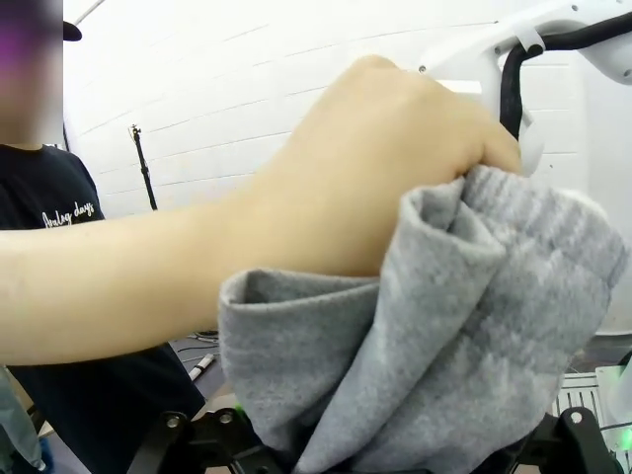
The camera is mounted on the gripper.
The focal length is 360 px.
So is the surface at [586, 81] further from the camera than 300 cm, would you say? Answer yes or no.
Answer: No.
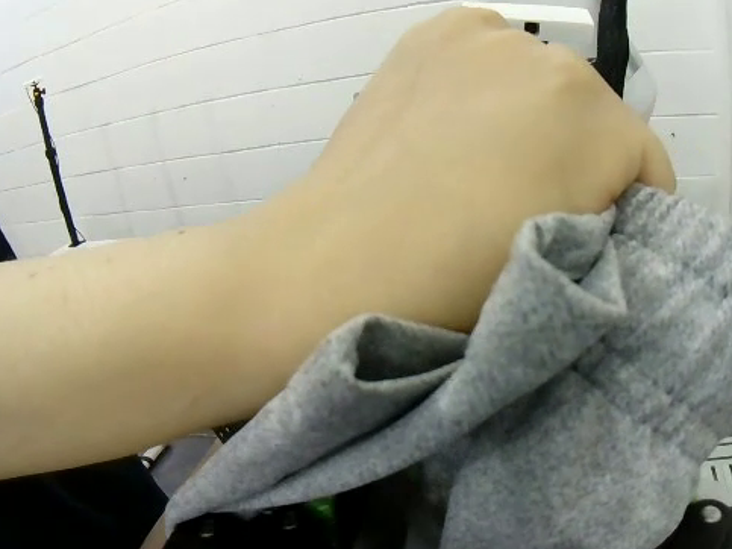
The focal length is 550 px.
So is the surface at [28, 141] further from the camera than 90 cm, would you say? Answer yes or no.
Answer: Yes.
